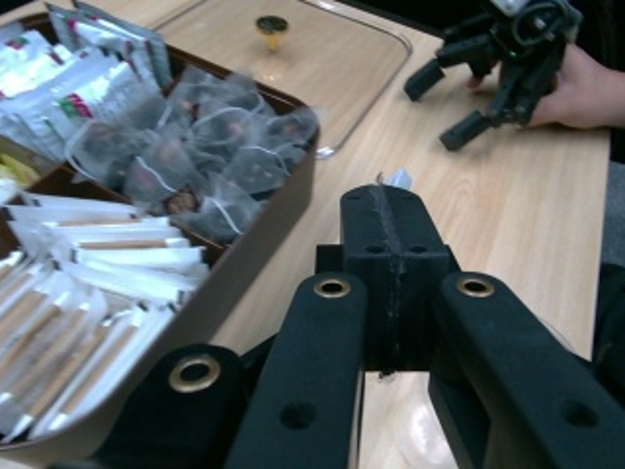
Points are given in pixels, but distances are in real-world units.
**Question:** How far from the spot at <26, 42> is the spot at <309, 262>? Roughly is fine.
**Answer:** Estimated: 0.26 m.

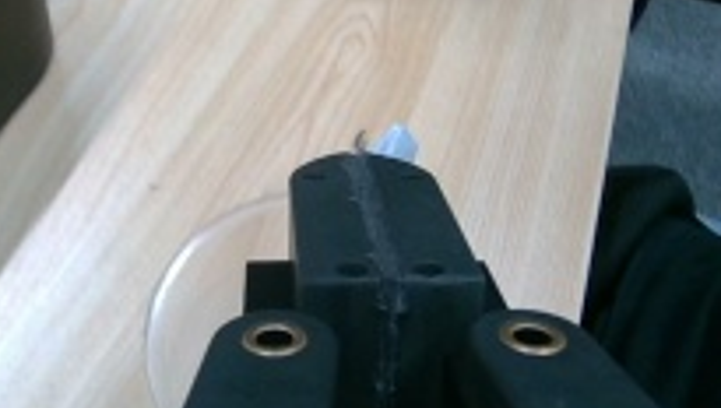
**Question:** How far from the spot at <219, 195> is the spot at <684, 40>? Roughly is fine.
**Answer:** Estimated: 1.41 m.

